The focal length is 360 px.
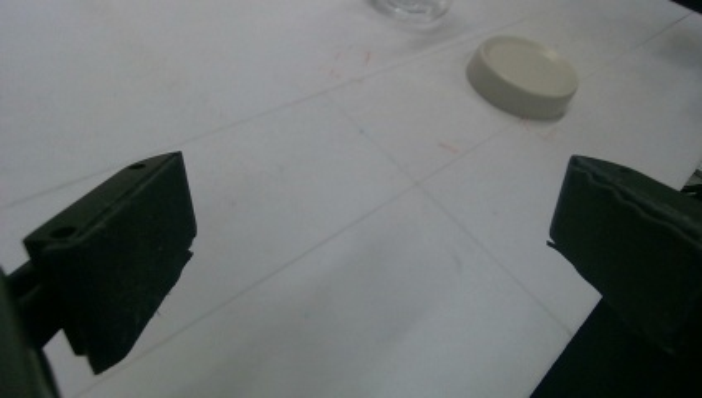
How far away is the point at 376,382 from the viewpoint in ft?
0.467

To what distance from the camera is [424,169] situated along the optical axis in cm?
21.8

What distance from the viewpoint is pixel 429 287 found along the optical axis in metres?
0.172

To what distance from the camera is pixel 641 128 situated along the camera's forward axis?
0.291 metres

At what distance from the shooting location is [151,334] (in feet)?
0.450

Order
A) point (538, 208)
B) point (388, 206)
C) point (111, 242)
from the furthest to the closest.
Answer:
point (538, 208), point (388, 206), point (111, 242)

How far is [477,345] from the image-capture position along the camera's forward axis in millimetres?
159

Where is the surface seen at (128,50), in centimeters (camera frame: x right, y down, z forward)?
(-14.4, -9.6, 23.1)

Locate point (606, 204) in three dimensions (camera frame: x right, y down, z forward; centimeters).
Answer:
(5.1, 0.1, 7.2)

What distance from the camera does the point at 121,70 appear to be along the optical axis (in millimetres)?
220

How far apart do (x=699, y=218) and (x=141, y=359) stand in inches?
6.45

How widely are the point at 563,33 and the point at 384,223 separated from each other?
327 mm

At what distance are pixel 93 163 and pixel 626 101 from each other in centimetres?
39.8

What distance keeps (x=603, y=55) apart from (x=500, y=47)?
0.485 ft

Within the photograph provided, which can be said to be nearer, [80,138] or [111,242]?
[111,242]

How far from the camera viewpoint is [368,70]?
0.269 meters

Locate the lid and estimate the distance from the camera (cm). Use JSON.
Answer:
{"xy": [524, 77], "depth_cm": 27.2}

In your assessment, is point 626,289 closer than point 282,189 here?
Yes
